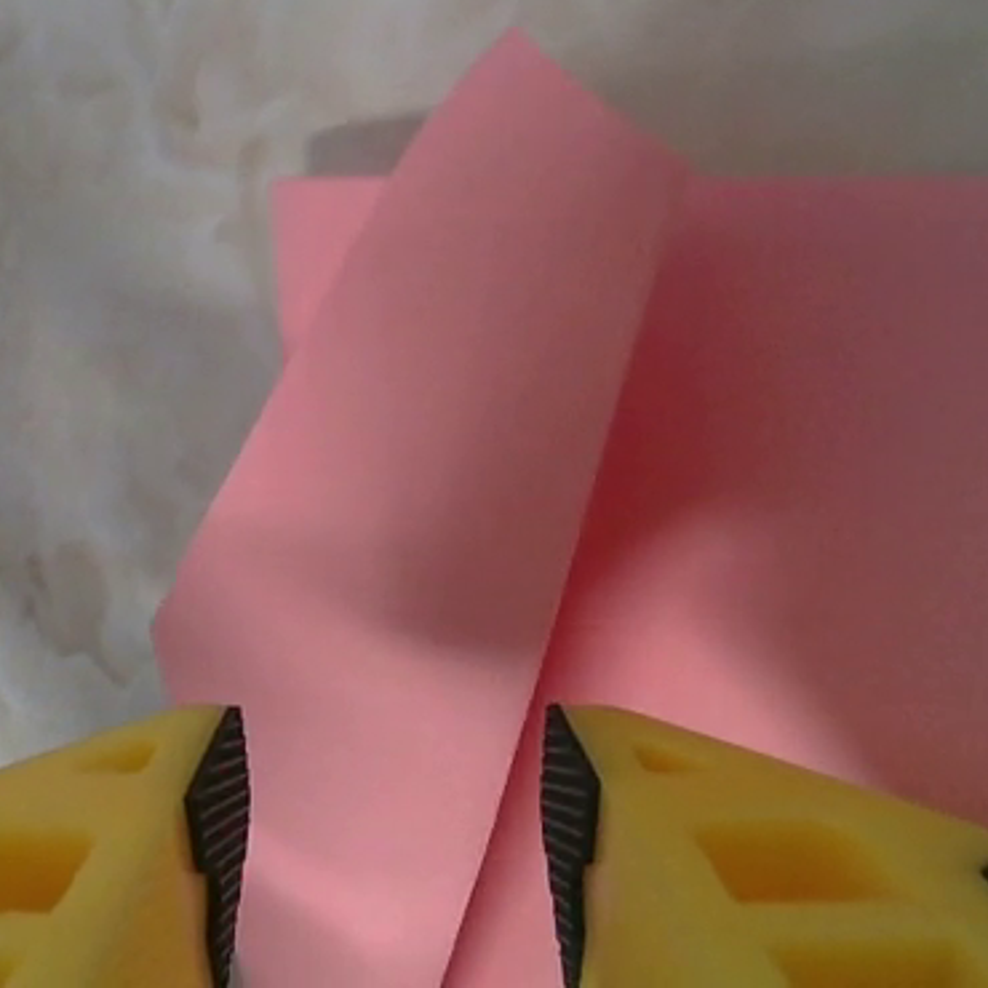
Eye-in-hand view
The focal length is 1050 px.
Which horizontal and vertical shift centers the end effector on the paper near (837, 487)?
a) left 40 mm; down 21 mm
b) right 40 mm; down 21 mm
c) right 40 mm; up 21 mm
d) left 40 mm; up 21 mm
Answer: c
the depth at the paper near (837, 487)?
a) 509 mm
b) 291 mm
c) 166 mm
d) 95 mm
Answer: d
